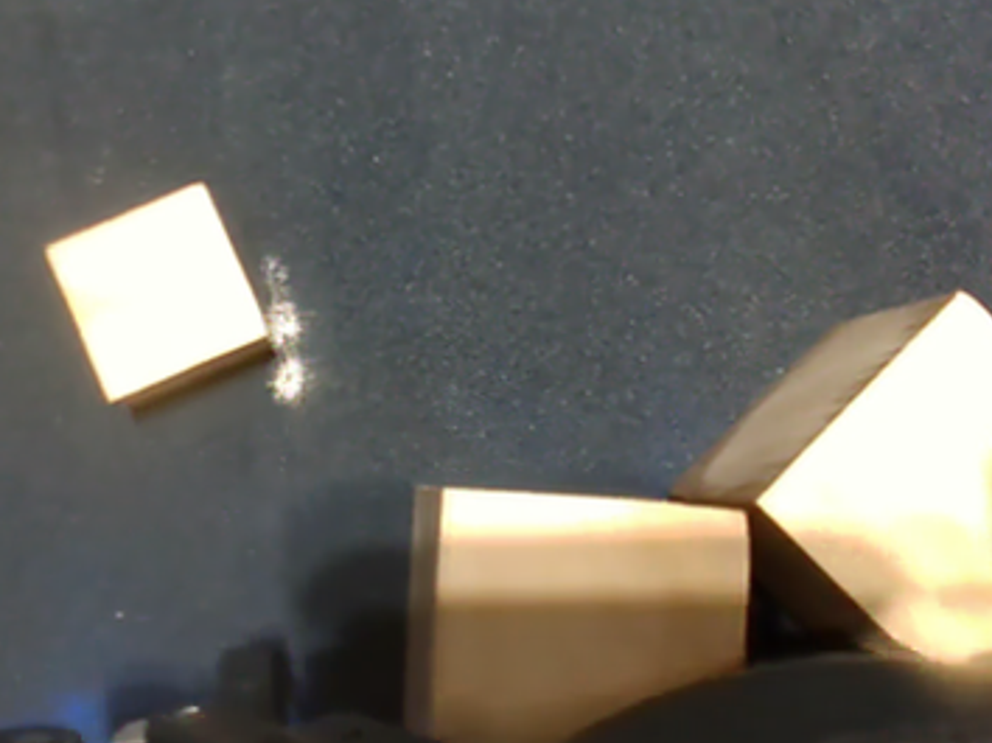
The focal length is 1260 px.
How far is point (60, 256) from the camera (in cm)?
22.0
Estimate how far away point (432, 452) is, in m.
0.25
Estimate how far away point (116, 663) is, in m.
0.24
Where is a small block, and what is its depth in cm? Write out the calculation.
Pixel: (152, 281)
Opposite edges: (124, 213), (192, 376)
Size in pixels = sqrt((192 - 124)^2 + (376 - 213)^2) = 177 px
Actual size ≈ 3.1 cm
Depth = focal length * actual size / size in pixels = 1260 * 3.1 / 177 = 22.1 cm
